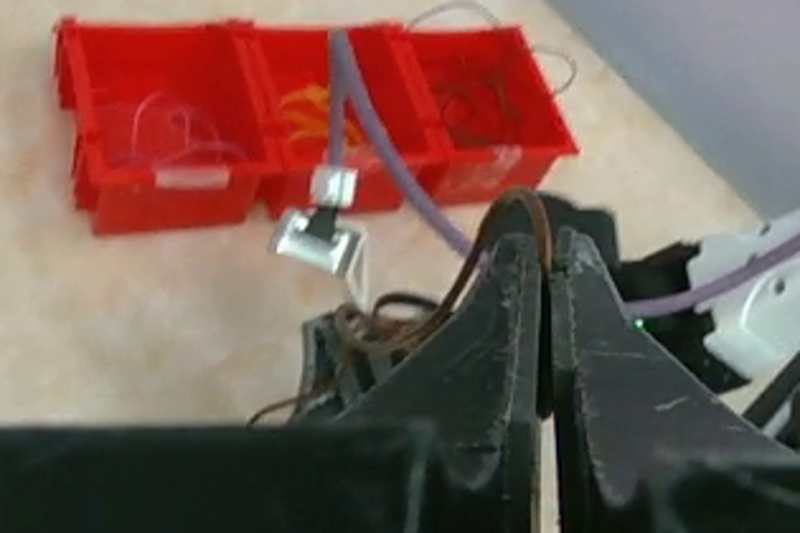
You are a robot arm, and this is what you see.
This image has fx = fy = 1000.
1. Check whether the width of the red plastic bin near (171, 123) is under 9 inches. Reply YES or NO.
YES
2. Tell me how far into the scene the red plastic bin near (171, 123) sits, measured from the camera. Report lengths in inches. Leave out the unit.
29.2
